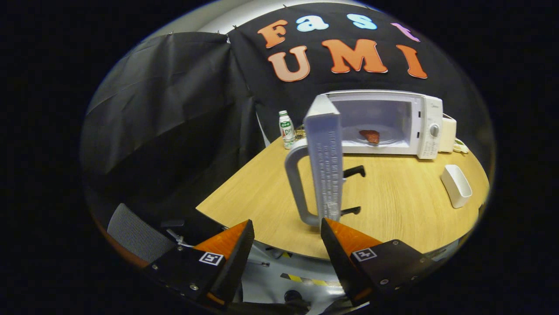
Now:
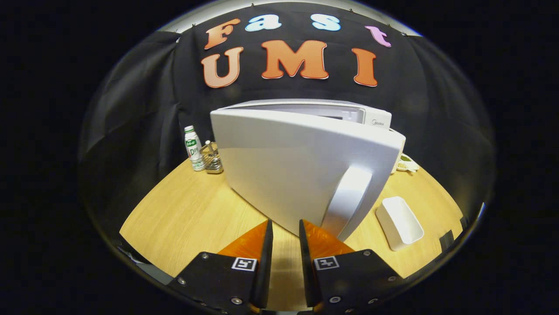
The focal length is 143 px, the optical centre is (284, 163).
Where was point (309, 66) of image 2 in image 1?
[369, 61]
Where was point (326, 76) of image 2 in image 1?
[386, 70]
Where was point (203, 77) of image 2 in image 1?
[275, 72]
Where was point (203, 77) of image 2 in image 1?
[275, 73]
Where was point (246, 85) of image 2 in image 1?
[317, 79]
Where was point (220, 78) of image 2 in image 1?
[292, 73]
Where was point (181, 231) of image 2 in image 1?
[286, 194]
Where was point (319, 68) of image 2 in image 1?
[378, 64]
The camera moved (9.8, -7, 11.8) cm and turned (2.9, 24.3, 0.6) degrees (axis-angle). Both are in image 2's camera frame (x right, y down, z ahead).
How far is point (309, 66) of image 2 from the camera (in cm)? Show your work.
Same point in image 1: (369, 61)
Lens distortion: too large to triangulate
Depth by eye: about 57.0 cm
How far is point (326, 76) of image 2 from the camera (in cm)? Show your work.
Same point in image 1: (386, 70)
Lens distortion: too large to triangulate
Depth by eye: about 59.3 cm
